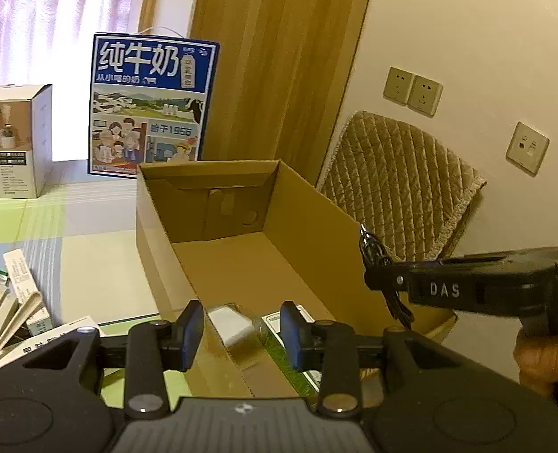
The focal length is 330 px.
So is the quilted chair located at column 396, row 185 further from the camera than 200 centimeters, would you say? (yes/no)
no
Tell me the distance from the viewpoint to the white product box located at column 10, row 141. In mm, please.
387 millimeters
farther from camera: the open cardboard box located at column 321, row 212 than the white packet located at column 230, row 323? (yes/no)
yes
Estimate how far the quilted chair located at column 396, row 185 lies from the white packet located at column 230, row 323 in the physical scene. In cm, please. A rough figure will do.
59 centimeters
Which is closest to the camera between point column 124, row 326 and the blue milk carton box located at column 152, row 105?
point column 124, row 326
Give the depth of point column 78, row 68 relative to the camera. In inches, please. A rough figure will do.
43 inches
